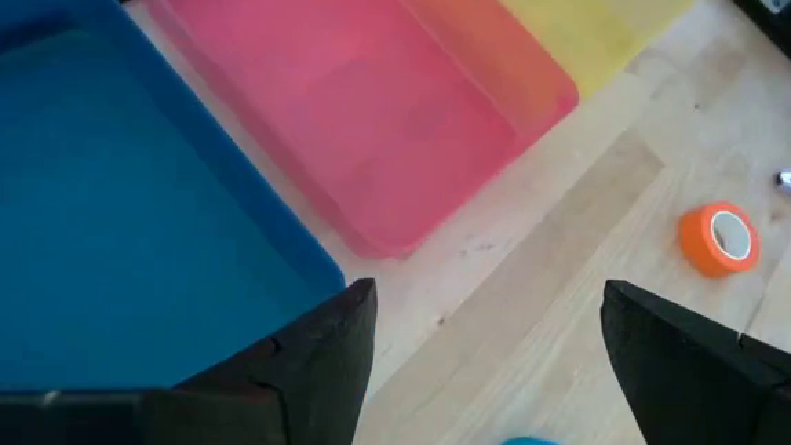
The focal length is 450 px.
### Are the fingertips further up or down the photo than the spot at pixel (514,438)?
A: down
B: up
B

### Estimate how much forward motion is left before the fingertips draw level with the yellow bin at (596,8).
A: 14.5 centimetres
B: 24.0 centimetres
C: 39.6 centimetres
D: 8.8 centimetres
C

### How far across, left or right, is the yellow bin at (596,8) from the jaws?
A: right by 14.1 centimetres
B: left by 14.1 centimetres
A

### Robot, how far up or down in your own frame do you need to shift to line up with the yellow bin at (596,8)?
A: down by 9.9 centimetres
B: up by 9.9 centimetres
B

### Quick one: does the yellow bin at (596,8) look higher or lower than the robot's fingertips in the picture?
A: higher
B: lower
A

